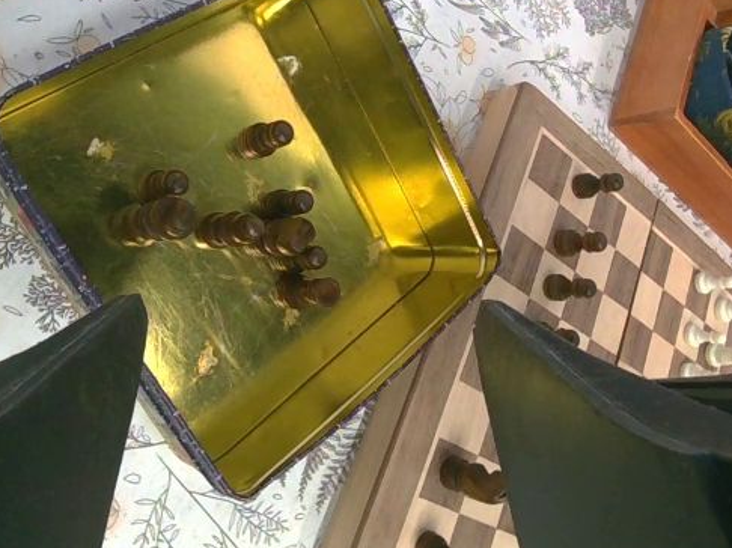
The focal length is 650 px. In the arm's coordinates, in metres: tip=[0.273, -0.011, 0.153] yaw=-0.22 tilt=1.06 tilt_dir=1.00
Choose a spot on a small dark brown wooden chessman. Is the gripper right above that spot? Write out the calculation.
Small dark brown wooden chessman: pixel (264, 136)
Going straight down, the gripper lands at: (135, 300)
Gap right in the picture: about 0.050 m
Gap up in the picture: about 0.073 m
Picture right, in the arm's axes = (cos(yaw), sin(yaw)) = (cos(-0.22), sin(-0.22)) = (0.976, -0.218)
Picture up, in the arm's axes = (-sin(yaw), cos(yaw)) = (0.218, 0.976)
Move = gap right * picture right + gap up * picture up = 0.050 * (0.976, -0.218) + 0.073 * (0.218, 0.976) = (0.065, 0.060) m
New position = tip + move = (0.273, -0.011) + (0.065, 0.060) = (0.338, 0.049) m
Length of the move = sqrt(0.065^2 + 0.060^2) = 0.088 m
Lined up (within 0.02 m)? 0.088 >= 0.02, so no
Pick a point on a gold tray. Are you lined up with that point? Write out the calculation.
Gold tray: pixel (285, 53)
Going straight down, the gripper lands at: (135, 300)
Gap right in the picture: about 0.066 m
Gap up in the picture: about 0.117 m
Picture right, in the arm's axes = (cos(yaw), sin(yaw)) = (cos(-0.22), sin(-0.22)) = (0.976, -0.218)
Picture up, in the arm's axes = (-sin(yaw), cos(yaw)) = (0.218, 0.976)
Move = gap right * picture right + gap up * picture up = 0.066 * (0.976, -0.218) + 0.117 * (0.218, 0.976) = (0.090, 0.100) m
New position = tip + move = (0.273, -0.011) + (0.090, 0.100) = (0.363, 0.089) m
Length of the move = sqrt(0.090^2 + 0.100^2) = 0.135 m
Lined up (within 0.02 m)? 0.135 >= 0.02, so no
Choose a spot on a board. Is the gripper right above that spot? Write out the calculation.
Board: pixel (533, 148)
Going straight down, the gripper lands at: (135, 300)
Gap right in the picture: about 0.221 m
Gap up in the picture: about 0.085 m
Picture right, in the arm's axes = (cos(yaw), sin(yaw)) = (cos(-0.22), sin(-0.22)) = (0.976, -0.218)
Picture up, in the arm's axes = (-sin(yaw), cos(yaw)) = (0.218, 0.976)
Move = gap right * picture right + gap up * picture up = 0.221 * (0.976, -0.218) + 0.085 * (0.218, 0.976) = (0.234, 0.035) m
New position = tip + move = (0.273, -0.011) + (0.234, 0.035) = (0.507, 0.024) m
Length of the move = sqrt(0.234^2 + 0.035^2) = 0.237 m
Lined up (within 0.02 m)? 0.237 >= 0.02, so no
